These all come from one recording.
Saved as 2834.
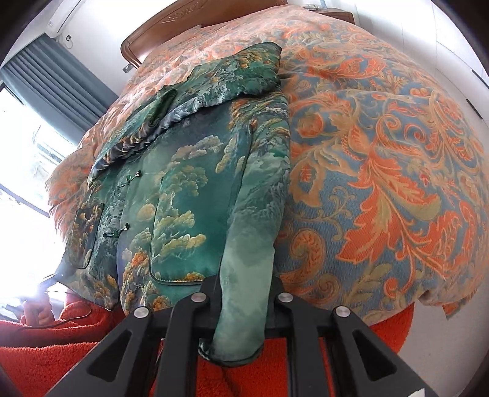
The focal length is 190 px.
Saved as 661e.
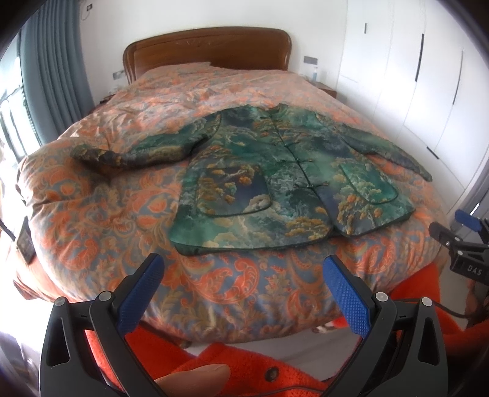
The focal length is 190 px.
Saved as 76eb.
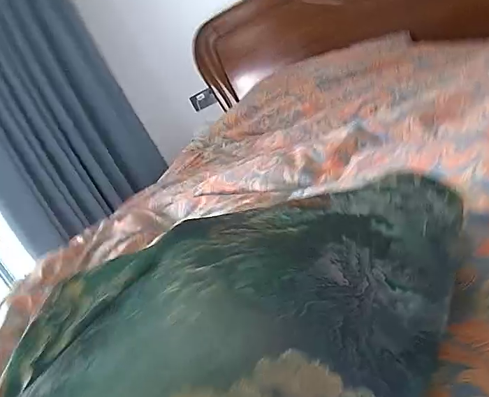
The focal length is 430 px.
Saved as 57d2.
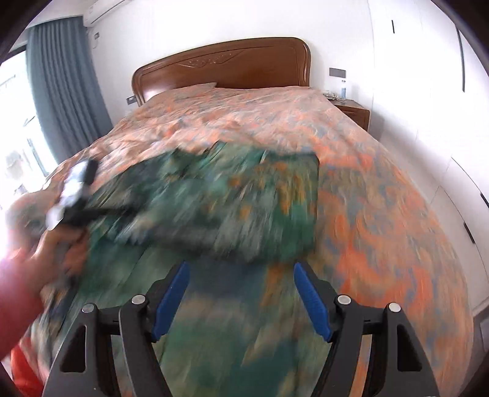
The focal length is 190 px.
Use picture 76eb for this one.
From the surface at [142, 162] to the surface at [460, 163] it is 85.3 inches.
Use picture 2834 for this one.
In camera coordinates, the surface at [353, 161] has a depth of 5.9 inches.
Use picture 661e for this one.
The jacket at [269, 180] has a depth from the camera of 15.2 inches.
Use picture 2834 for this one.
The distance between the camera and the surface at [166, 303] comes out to 5.8 inches.
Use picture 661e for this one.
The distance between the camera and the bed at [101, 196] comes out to 14.4 inches.
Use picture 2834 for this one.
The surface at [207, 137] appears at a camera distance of 8.8 inches.
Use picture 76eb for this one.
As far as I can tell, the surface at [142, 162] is 95.2 inches from the camera.
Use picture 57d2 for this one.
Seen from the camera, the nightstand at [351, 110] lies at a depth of 50.0 inches.
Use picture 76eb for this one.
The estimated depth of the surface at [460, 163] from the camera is 16.1 inches.
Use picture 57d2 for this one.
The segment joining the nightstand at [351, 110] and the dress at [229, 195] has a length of 63.6 inches.
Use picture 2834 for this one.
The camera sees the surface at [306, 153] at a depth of 6.8 inches.
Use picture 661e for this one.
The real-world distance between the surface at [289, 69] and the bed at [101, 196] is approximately 89.4 inches.
